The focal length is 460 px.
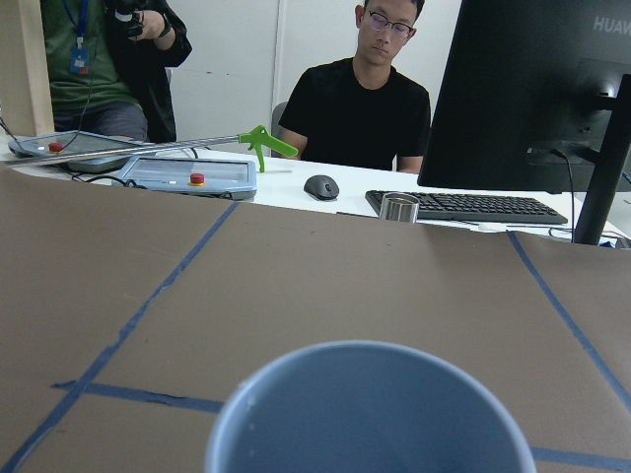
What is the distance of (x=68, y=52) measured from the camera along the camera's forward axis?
1511mm

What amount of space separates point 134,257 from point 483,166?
532 millimetres

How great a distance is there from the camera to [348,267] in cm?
51.8

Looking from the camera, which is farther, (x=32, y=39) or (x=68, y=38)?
(x=68, y=38)

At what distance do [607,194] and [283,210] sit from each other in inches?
19.67

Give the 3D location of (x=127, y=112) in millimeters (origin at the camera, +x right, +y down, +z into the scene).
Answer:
(-639, -413, 1540)

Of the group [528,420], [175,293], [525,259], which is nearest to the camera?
[528,420]

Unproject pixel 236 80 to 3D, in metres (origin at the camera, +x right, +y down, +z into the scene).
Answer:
(-0.432, -0.830, 2.443)

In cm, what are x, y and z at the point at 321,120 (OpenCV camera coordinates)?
(1.7, -37.0, 147.5)

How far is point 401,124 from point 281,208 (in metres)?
0.93

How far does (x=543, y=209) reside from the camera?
1.07 meters

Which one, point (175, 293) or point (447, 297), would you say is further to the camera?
point (447, 297)

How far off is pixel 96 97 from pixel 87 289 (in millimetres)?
1331

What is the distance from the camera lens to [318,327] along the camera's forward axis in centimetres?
40.5

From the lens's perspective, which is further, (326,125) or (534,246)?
(326,125)

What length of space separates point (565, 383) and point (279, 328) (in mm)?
237

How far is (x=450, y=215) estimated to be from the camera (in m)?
0.99

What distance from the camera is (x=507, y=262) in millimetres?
573

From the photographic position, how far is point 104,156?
1.04 meters

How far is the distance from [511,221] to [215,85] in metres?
1.91

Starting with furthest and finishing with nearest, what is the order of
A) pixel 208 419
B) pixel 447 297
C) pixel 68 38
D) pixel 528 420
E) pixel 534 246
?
pixel 68 38 → pixel 534 246 → pixel 447 297 → pixel 528 420 → pixel 208 419

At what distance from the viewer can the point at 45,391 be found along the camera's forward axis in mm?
305

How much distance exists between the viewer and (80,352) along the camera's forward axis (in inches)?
13.56
